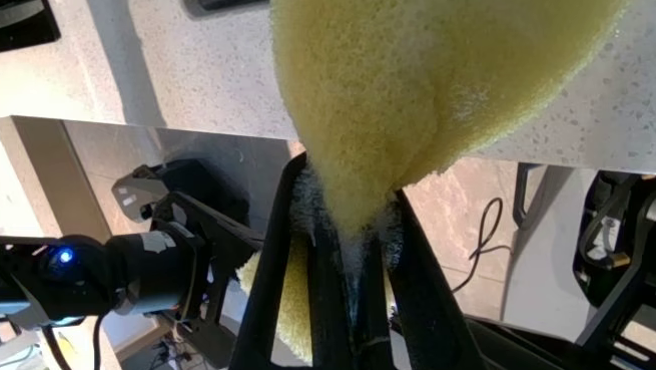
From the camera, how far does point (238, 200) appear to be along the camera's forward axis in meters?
2.328

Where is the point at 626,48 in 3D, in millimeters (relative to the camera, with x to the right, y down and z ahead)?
(125, -57, 283)

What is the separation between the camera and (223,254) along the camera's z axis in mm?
668

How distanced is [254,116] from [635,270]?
0.735 meters

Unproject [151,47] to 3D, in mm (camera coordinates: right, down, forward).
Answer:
(-163, -126, 581)

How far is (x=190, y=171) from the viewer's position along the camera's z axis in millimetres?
2379

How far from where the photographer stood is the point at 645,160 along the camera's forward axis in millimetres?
299

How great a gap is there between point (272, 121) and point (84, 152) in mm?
3061

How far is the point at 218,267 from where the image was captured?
0.677 meters

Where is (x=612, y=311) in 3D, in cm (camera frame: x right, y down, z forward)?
(40.9, 18.3, 96.6)

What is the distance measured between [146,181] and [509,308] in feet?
4.947

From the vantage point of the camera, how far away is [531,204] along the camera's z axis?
114.9 cm

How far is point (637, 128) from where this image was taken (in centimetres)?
29.5

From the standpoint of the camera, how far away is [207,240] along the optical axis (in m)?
0.682

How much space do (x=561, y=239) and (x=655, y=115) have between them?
0.879 m

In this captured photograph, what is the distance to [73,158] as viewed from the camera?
3298 millimetres

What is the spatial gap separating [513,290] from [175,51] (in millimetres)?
889
